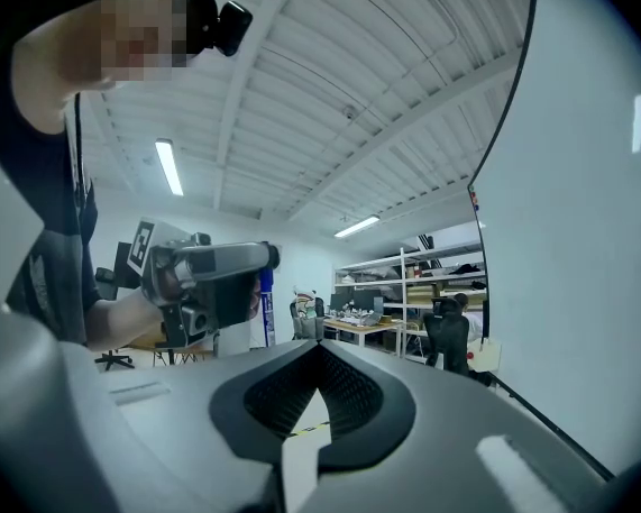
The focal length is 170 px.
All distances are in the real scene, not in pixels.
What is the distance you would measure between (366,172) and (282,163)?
1168 mm

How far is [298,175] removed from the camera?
237.5cm

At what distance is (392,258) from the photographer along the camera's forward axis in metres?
2.83

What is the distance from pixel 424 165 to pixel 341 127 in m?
1.25

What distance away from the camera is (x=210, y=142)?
1.63 m

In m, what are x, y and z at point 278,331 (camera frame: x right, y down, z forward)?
(-0.805, 1.466, 3.095)

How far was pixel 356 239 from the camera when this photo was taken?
4463mm

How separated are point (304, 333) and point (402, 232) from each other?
2777mm

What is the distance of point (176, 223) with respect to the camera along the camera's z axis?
8.301 ft

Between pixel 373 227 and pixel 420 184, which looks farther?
pixel 373 227

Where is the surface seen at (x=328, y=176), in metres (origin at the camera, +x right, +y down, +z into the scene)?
(0.116, -1.152, 2.327)

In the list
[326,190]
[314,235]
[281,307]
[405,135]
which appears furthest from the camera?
[314,235]

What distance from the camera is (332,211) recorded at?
338.8 centimetres

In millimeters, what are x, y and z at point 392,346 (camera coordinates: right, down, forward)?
(1255, 1562, 2639)

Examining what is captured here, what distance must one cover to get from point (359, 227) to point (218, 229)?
2.67 meters

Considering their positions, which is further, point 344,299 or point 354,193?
point 344,299

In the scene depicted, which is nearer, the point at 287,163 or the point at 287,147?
the point at 287,147

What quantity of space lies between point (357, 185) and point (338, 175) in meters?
0.53

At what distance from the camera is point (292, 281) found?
3.40 metres

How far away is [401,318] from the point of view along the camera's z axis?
2819 mm

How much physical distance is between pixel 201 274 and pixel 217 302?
4.9 cm

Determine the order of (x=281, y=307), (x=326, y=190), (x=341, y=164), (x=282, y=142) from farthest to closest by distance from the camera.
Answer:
1. (x=281, y=307)
2. (x=326, y=190)
3. (x=341, y=164)
4. (x=282, y=142)

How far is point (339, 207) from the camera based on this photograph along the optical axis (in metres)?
3.22
